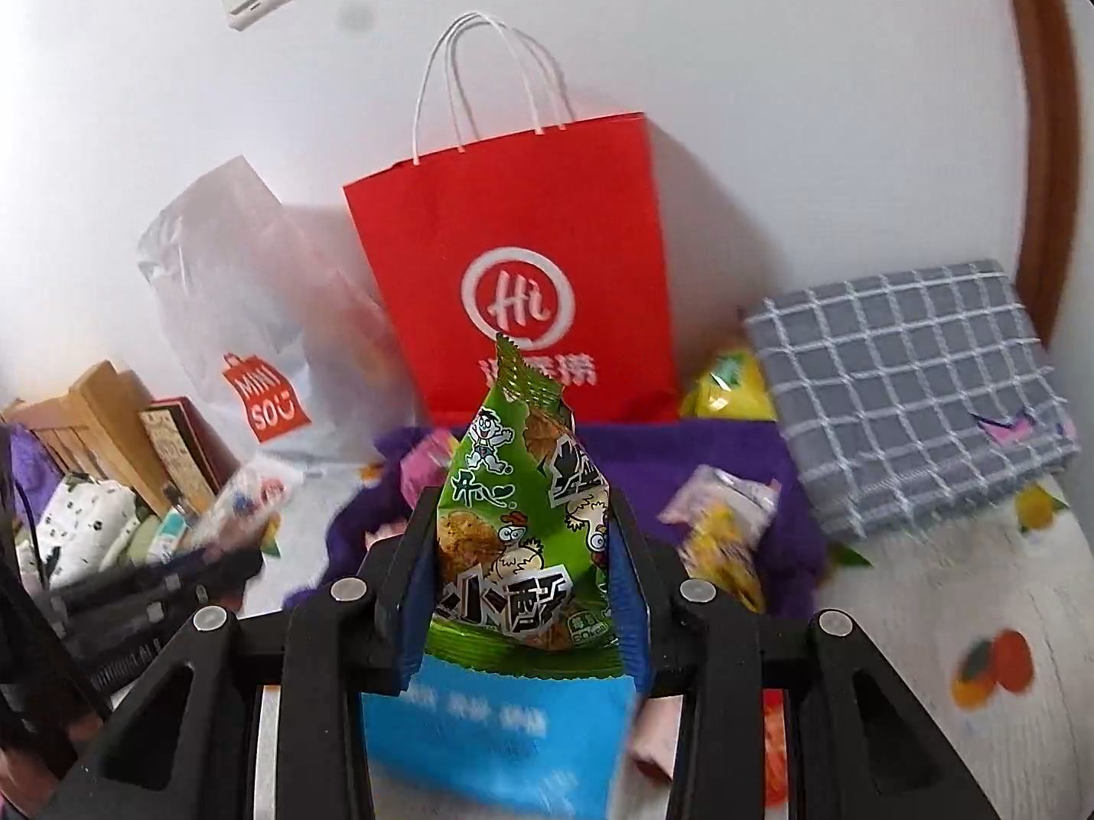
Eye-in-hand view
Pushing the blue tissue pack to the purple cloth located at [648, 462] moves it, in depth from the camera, farther
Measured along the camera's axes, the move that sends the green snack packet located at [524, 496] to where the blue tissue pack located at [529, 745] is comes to 2 millimeters to the right, 139 millimeters down and 61 millimeters forward.
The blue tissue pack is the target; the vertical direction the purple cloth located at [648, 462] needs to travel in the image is down.
